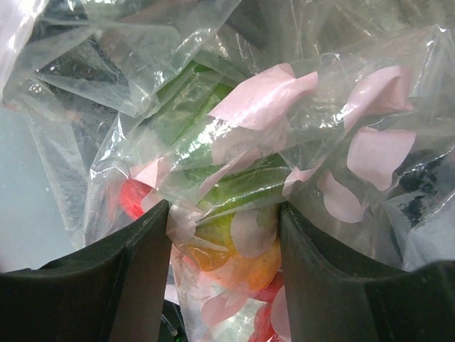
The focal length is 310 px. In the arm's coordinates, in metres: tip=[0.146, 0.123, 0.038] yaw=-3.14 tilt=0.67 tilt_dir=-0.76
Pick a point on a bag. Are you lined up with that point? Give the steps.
Bag: pixel (287, 107)
Going straight down, the gripper lands at: (226, 208)
Offset right in the image ≈ 0.032 m
Offset up in the image ≈ 0.055 m
Image right, in the arm's axes = (cos(yaw), sin(yaw)) = (cos(-3.14), sin(-3.14)) = (-1.000, -0.002)
Image up, in the arm's axes = (-sin(yaw), cos(yaw)) = (0.002, -1.000)
Move = offset right * image right + offset up * image up = 0.032 * (-1.000, -0.002) + 0.055 * (0.002, -1.000) = (-0.032, -0.055) m
Target = tip + move = (0.146, 0.123) + (-0.032, -0.055) = (0.114, 0.068) m
Distance to move = sqrt((-0.032)^2 + (-0.055)^2) = 0.064 m
Lined up (within 0.02 m)? 0.064 >= 0.02, so no
